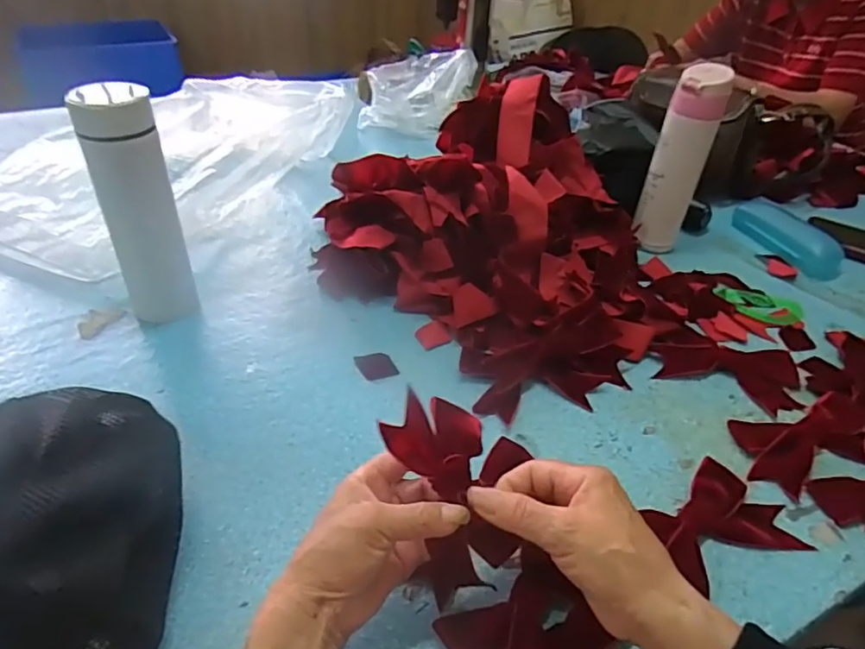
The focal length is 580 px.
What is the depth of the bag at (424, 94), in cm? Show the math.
Edges: (364, 72), (476, 72)
Real size ≈ 20.1 cm
Size in the image = 476 - 364 = 112 px
Distance = focal length * real size / size in the image = 580 * 20.1 / 112 = 104.1 cm
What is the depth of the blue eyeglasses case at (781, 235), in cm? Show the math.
Edges: (737, 206), (840, 273)
Real size ≈ 16.3 cm
Size in the image = sqrt((840 - 737)^2 + (273 - 206)^2) = 123 px
Distance = focal length * real size / size in the image = 580 * 16.3 / 123 = 76.9 cm
